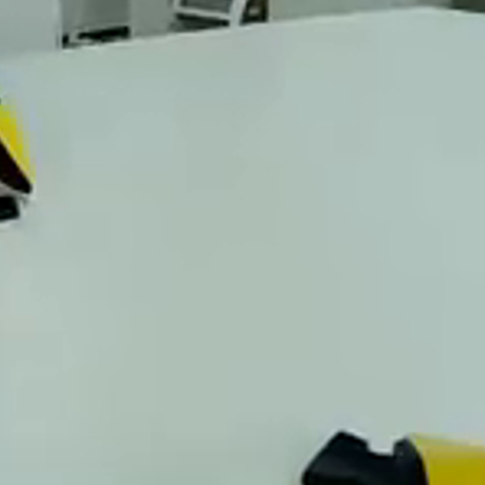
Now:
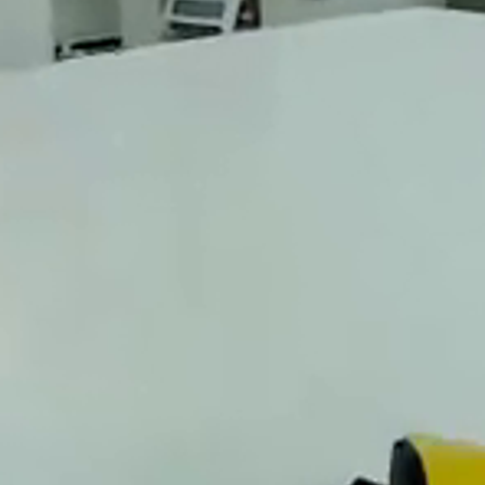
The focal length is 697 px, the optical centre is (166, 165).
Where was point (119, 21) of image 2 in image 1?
[128, 11]
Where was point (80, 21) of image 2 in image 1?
[88, 10]
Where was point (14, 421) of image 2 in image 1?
[22, 401]
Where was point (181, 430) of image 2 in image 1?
[181, 414]
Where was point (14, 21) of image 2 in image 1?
[23, 8]
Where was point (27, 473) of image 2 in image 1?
[34, 450]
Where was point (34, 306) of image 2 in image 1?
[41, 292]
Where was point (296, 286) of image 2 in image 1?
[295, 280]
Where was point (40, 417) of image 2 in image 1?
[47, 398]
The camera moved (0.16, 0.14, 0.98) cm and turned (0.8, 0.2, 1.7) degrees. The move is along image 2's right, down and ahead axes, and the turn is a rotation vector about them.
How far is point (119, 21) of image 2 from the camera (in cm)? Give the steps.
In image 1: (128, 11)
Lens distortion: small
With the camera's turn undone = (128, 11) rotated by (-0.8, -0.2, -1.7) degrees = (121, 22)
Shift in x = 121 - 119 = 2 px, too small to triangulate
Depth by eye ≈ 448.8 cm
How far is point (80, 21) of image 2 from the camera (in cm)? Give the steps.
In image 1: (88, 10)
Lens distortion: small
With the camera's turn undone = (88, 10) rotated by (-0.8, -0.2, -1.7) degrees = (81, 23)
Shift in y = 23 - 21 = 2 px, too small to triangulate
Depth by eye ≈ 469.7 cm
